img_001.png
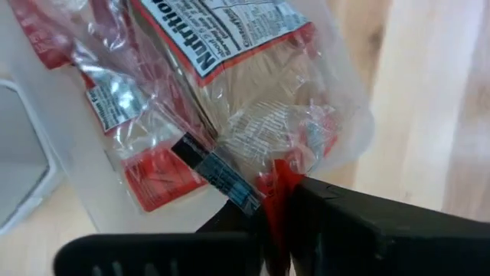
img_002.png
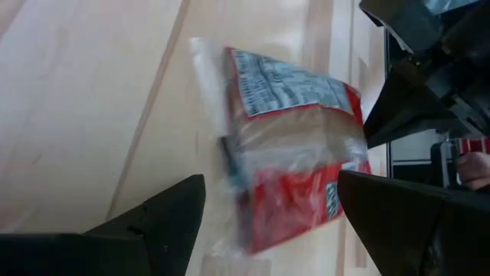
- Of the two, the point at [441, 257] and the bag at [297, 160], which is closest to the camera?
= point at [441, 257]
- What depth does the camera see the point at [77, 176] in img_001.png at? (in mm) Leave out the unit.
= 196
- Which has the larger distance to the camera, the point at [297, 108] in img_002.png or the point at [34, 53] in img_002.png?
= point at [297, 108] in img_002.png
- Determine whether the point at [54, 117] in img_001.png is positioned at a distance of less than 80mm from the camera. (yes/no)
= no
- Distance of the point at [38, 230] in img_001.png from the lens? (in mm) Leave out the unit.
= 200
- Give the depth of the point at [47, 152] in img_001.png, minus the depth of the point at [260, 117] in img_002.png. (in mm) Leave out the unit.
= 69
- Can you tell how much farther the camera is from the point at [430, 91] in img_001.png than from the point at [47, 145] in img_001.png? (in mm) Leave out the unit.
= 31
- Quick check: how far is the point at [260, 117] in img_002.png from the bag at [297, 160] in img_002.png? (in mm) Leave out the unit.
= 32
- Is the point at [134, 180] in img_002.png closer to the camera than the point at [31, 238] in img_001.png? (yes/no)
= yes
